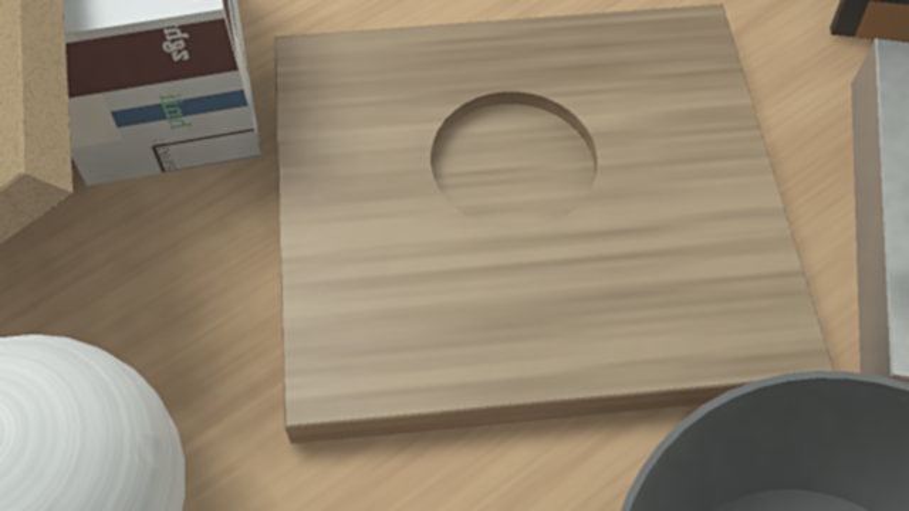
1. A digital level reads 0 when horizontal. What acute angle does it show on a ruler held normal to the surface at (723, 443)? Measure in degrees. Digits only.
21
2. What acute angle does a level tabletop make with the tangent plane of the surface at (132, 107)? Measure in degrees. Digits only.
90
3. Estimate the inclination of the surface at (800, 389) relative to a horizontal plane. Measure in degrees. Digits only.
85
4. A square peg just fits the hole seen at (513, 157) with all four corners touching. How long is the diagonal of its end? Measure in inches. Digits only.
1.9
